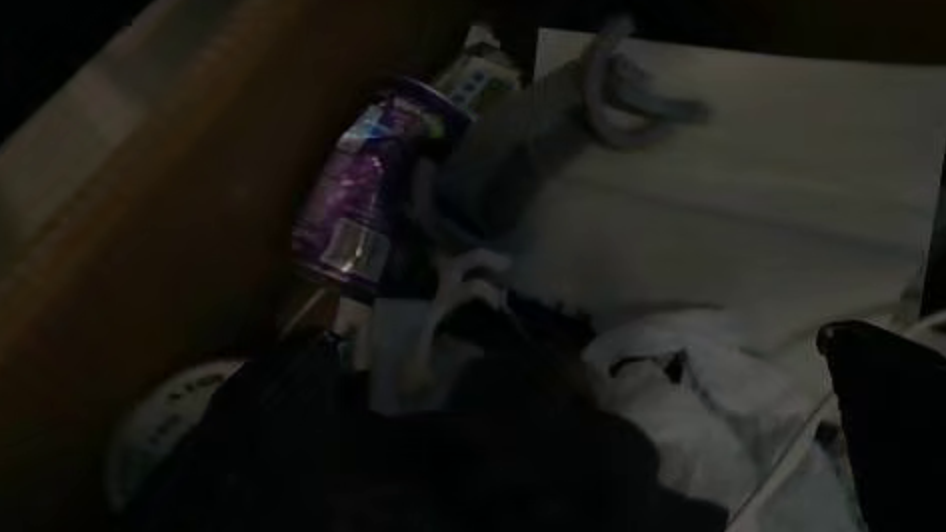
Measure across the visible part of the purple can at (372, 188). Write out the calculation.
Actual size ~ 9.8 cm
Edges: (324, 276), (428, 87)
Size in the image = sqrt((428 - 324)**2 + (276 - 87)**2) = 216 px
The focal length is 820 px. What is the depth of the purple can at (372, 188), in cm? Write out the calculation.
Distance = focal length * actual size / size in the image = 820 * 9.8 / 216 = 37.2 cm
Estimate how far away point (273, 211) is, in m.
0.341
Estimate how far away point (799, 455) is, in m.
0.289
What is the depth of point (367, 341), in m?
0.367
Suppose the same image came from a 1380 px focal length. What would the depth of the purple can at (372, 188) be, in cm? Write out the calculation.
Distance = focal length * actual size / size in the image = 1380 * 9.8 / 216 = 62.6 cm
